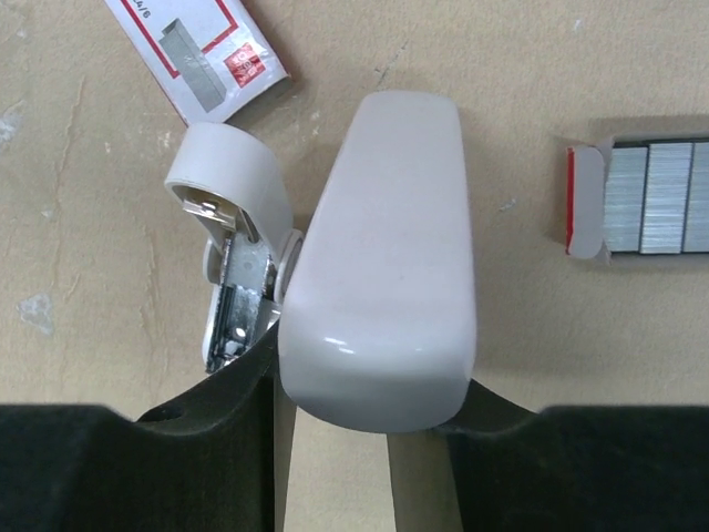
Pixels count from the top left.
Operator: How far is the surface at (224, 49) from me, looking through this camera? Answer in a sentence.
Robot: Relative to the camera, the surface at (224, 49) sits at a depth of 14.9 cm.
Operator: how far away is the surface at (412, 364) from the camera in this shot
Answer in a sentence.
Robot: Seen from the camera, the surface at (412, 364) lies at a depth of 7.4 cm.
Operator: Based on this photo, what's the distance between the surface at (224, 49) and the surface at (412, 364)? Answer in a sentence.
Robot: The segment joining the surface at (224, 49) and the surface at (412, 364) has a length of 12.2 cm.
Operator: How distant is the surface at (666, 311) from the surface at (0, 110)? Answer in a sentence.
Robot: Taking depth into account, the surface at (0, 110) and the surface at (666, 311) are 25.2 cm apart.
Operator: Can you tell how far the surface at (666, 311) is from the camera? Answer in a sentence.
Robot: The depth of the surface at (666, 311) is 16.8 cm.
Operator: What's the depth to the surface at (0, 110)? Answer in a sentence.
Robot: The estimated depth of the surface at (0, 110) from the camera is 17.6 cm.
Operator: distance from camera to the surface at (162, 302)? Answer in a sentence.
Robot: From the lens, the surface at (162, 302) is about 18.6 cm away.
